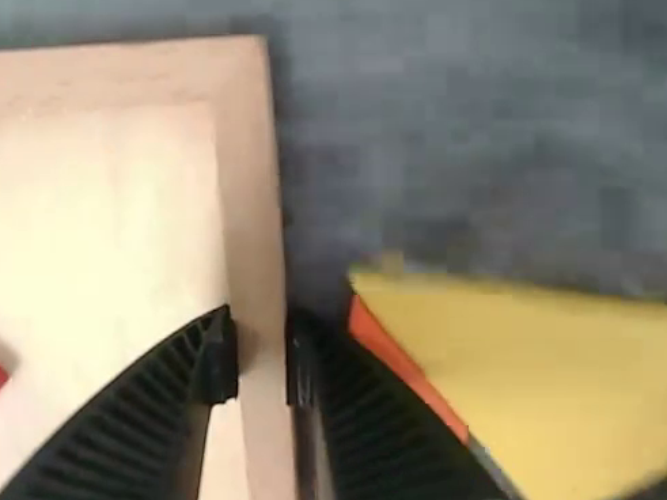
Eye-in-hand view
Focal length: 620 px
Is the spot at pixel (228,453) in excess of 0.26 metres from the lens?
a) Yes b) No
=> b)
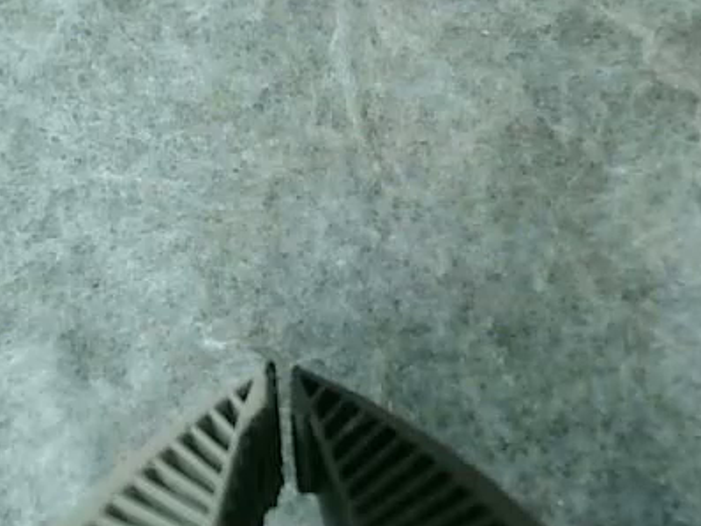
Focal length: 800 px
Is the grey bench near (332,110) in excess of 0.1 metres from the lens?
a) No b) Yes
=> b)
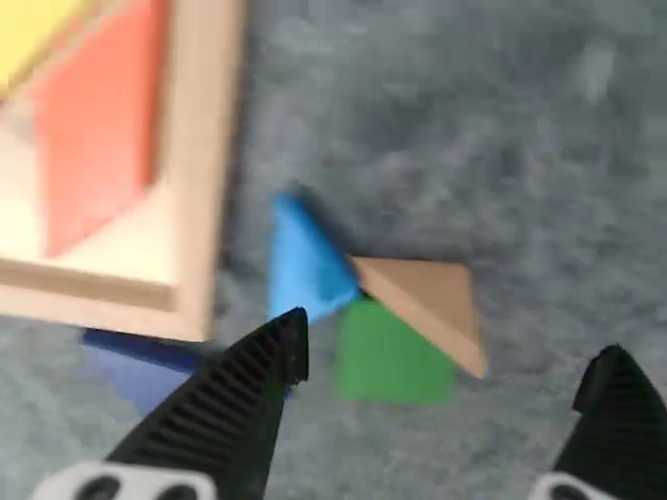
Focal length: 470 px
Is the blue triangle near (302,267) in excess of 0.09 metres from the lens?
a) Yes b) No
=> a)
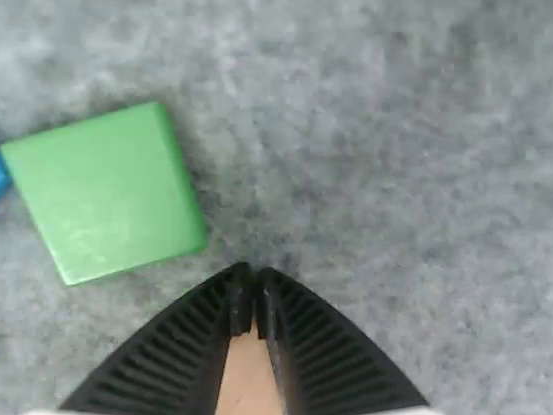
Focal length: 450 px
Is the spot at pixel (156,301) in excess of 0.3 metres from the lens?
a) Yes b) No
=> b)
